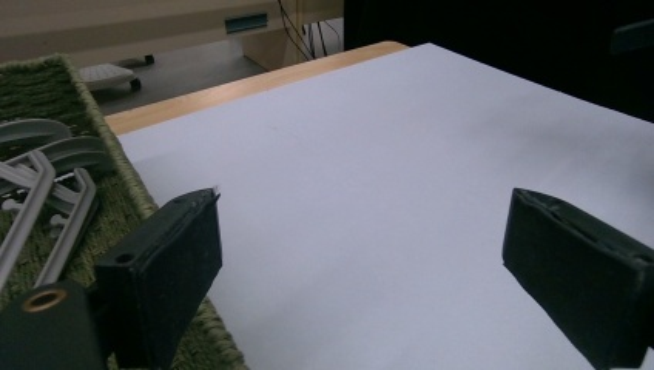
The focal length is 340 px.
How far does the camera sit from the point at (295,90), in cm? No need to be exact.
50 centimeters
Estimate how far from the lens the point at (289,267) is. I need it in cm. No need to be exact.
27 centimeters
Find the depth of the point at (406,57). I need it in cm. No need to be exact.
63 centimeters
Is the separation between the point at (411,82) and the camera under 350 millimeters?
no
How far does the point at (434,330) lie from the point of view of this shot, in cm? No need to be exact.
24 centimeters
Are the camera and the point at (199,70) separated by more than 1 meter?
yes
